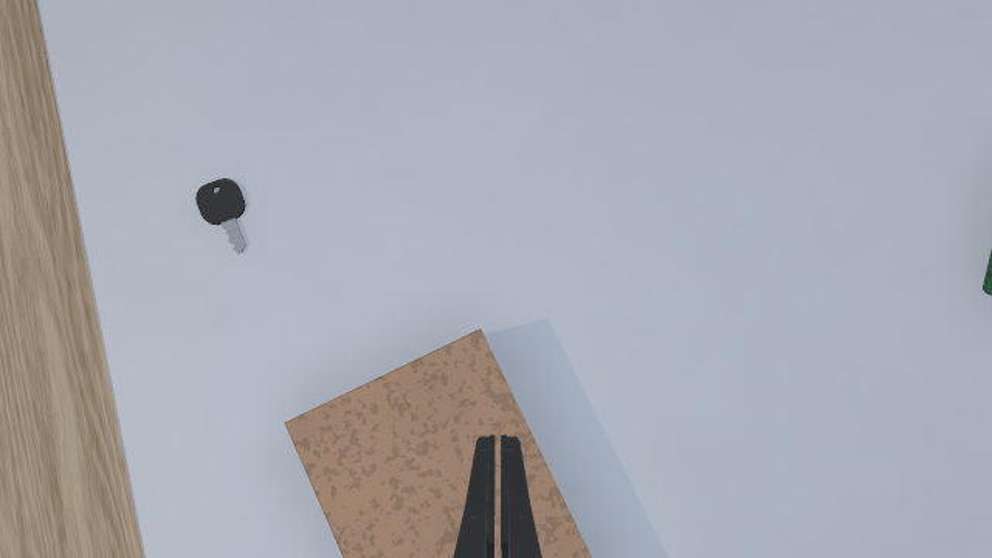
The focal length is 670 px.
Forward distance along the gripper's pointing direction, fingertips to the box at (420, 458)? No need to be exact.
168 millimetres
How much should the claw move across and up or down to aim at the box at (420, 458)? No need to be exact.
left by 39 millimetres; down by 148 millimetres
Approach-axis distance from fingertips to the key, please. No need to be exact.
269 millimetres
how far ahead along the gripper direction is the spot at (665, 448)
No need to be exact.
213 millimetres
